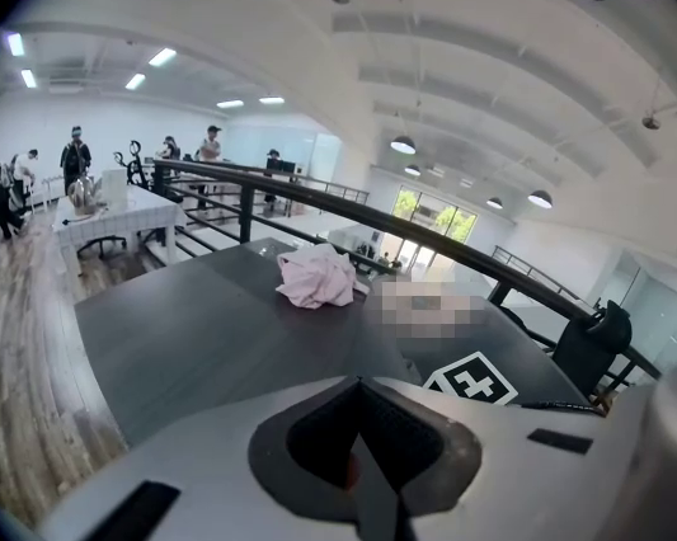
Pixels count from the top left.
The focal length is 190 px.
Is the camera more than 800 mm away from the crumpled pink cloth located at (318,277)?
No
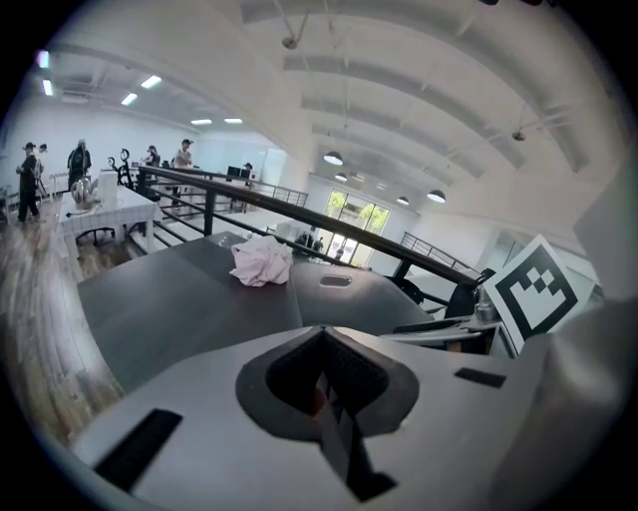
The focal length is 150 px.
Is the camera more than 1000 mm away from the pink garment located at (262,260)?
No
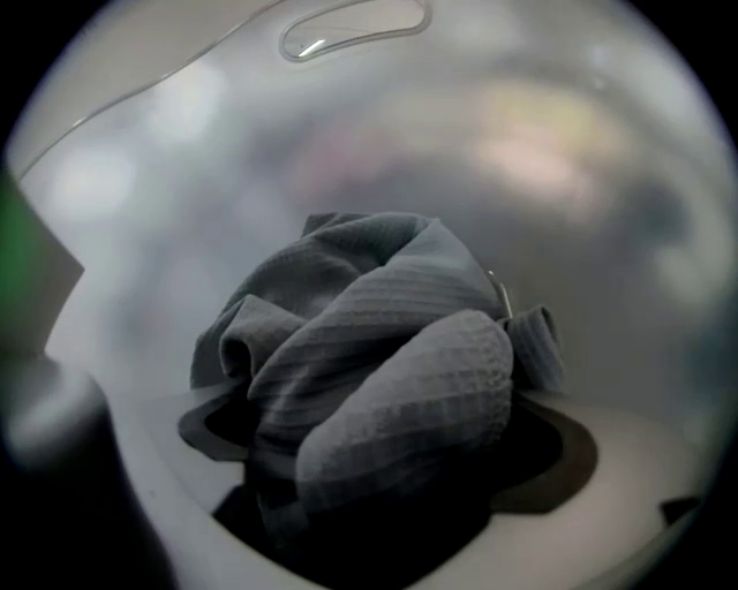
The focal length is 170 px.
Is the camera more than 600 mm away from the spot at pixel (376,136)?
No
